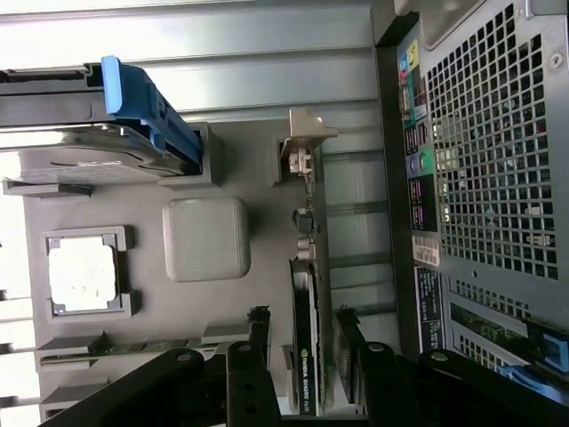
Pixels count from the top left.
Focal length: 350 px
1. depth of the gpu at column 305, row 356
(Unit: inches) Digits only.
7.4
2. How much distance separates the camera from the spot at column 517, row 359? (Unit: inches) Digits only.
6.1
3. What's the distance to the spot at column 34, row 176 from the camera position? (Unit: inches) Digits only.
7.0
